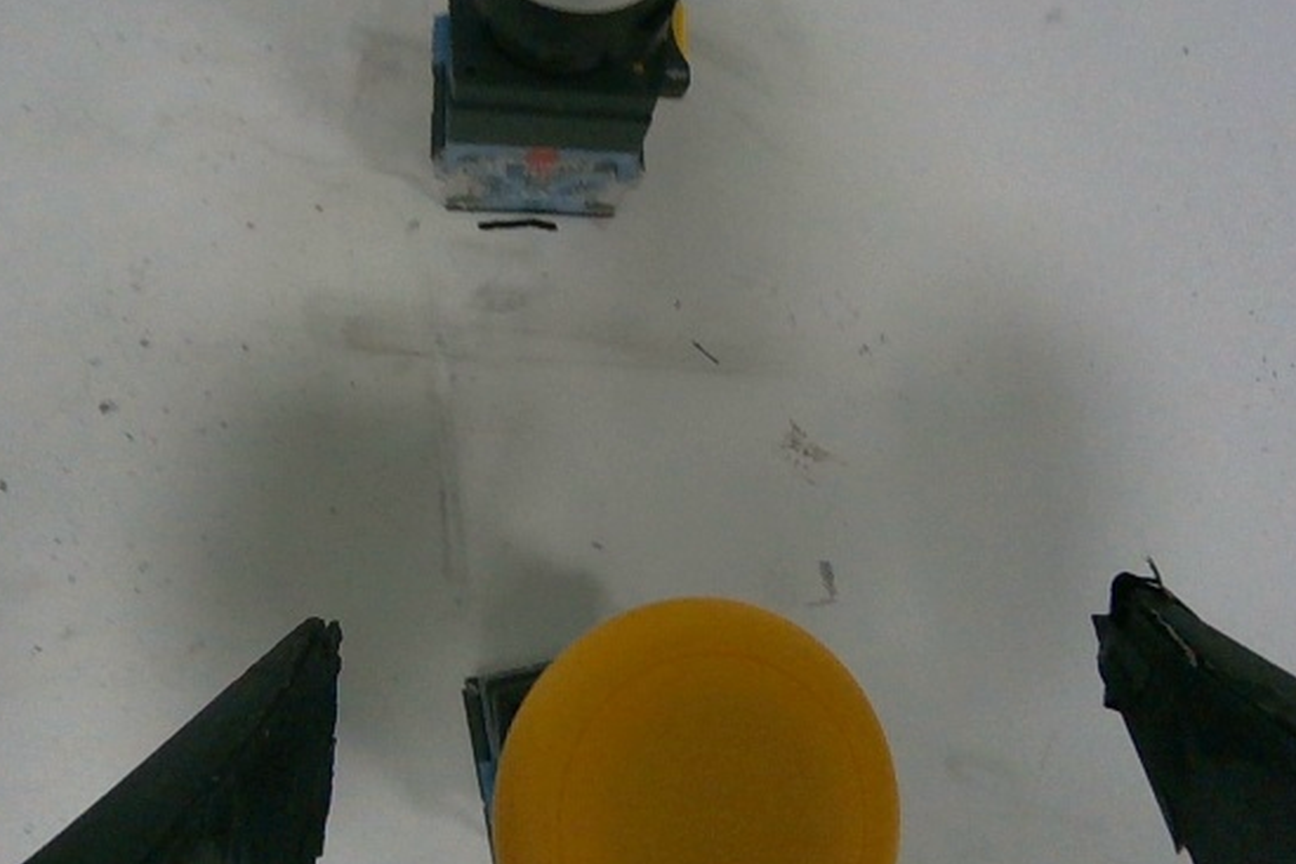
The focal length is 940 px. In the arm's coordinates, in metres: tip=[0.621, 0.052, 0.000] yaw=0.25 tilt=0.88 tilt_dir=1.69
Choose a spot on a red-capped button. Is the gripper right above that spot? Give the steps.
Red-capped button: pixel (571, 3)
Going straight down, the gripper lands at: (683, 621)
Gap right in the image ~ -0.014 m
Gap up in the image ~ 0.082 m
Image right, in the arm's axes = (cos(yaw), sin(yaw)) = (cos(0.25), sin(0.25)) = (0.969, 0.247)
Image up, in the arm's axes = (-sin(yaw), cos(yaw)) = (-0.247, 0.969)
Move = gap right * image right + gap up * image up = -0.014 * (0.969, 0.247) + 0.082 * (-0.247, 0.969) = (-0.034, 0.076) m
Goal = tip + move = (0.621, 0.052) + (-0.034, 0.076) = (0.587, 0.128) m
Distance to move = sqrt((-0.034)**2 + 0.076**2) = 0.083 m
Lined up (within 0.02 m)? 0.083 >= 0.02, so no
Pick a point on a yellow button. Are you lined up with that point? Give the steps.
Yellow button: pixel (696, 785)
Going straight down, the gripper lands at: (683, 621)
Gap right in the image ~ -0.001 m
Gap up in the image ~ -0.015 m
Image right, in the arm's axes = (cos(yaw), sin(yaw)) = (cos(0.25), sin(0.25)) = (0.969, 0.247)
Image up, in the arm's axes = (-sin(yaw), cos(yaw)) = (-0.247, 0.969)
Move = gap right * image right + gap up * image up = -0.001 * (0.969, 0.247) + (-0.015) * (-0.247, 0.969) = (0.003, -0.015) m
Goal = tip + move = (0.621, 0.052) + (0.003, -0.015) = (0.624, 0.037) m
Distance to move = sqrt(0.003**2 + (-0.015)**2) = 0.015 m
Lined up (within 0.02 m)? 0.015 < 0.02, so yes
